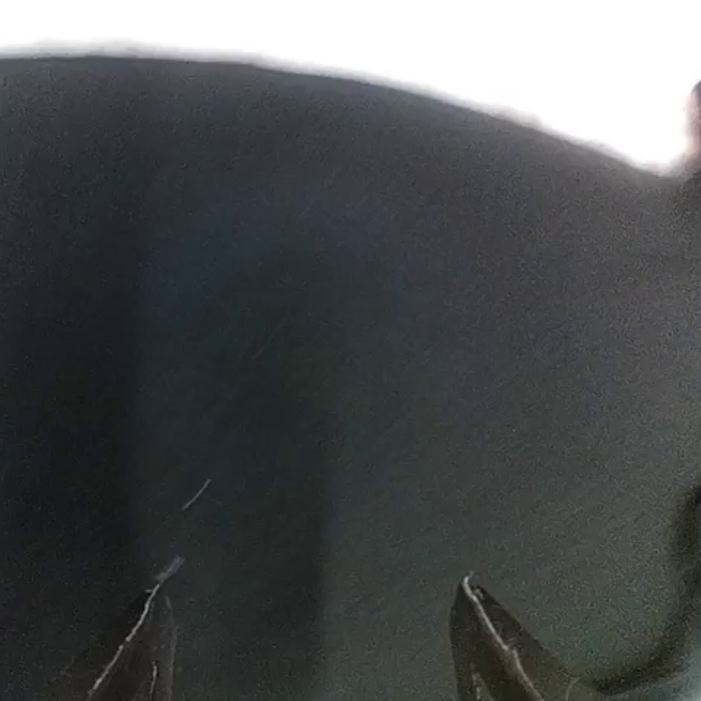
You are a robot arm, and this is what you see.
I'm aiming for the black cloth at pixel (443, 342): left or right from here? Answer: Easy: right.
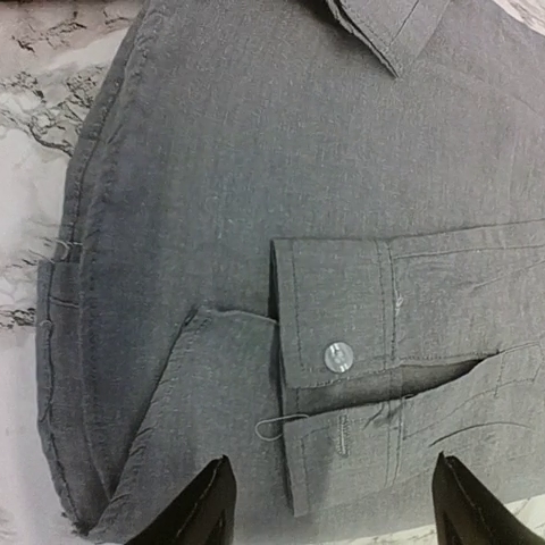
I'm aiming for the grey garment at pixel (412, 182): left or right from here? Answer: Easy: right.
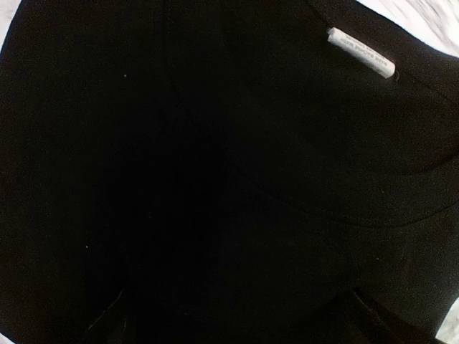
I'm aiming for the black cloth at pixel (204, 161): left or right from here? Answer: Easy: left.
